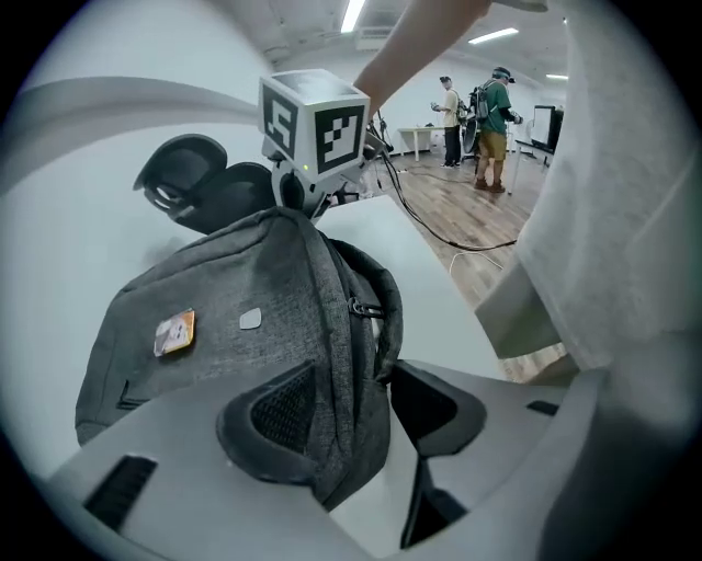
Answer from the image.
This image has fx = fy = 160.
Operator: Which one's nearer, pixel <445, 308> or pixel <484, 366>?
Robot: pixel <484, 366>
Operator: From where the camera sits, does pixel <252, 146> lie nearer than pixel <477, 281>? Write 1 for yes and 0 for no.
Robot: 0
Operator: How far from pixel <477, 281> is pixel <484, 366>? Use millimeters.
Robot: 1115
Operator: Give the depth of pixel <365, 239> relative to the camera. Use millimeters.
Robot: 227
